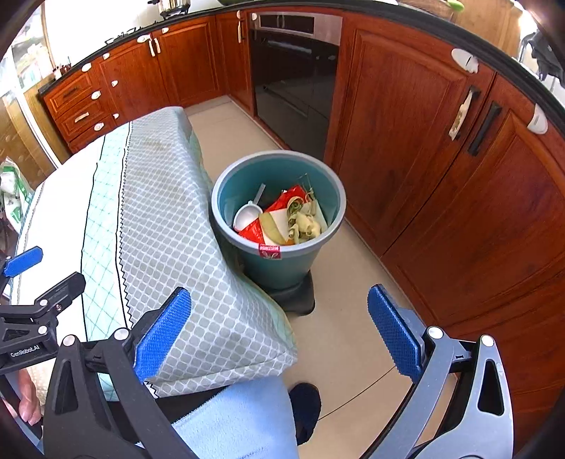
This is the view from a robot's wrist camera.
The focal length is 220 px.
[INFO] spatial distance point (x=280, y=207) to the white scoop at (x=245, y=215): 0.08 m.
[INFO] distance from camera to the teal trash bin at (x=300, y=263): 0.39 m.
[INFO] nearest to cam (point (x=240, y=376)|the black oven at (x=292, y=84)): Point (x=240, y=376).
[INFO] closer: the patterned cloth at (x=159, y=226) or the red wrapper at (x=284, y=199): The patterned cloth.
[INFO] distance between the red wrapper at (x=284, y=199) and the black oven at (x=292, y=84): 0.49 m.
